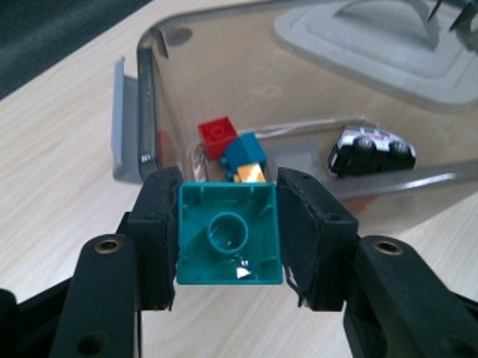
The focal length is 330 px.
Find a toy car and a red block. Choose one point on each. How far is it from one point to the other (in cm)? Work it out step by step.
Toy car: at (371, 151), depth ≈ 26.5 cm
Red block: at (218, 133), depth ≈ 31.4 cm
Difference across the image ≈ 12.4 cm
Depth difference = 31.4 − 26.5 = 4.9 cm
Straight-line distance = √(difference across the image² + depth difference²) = √(12.4² + 4.9²) = 13.3 cm
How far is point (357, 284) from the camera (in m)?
0.071
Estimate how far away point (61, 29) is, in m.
1.519
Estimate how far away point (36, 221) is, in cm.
30.6
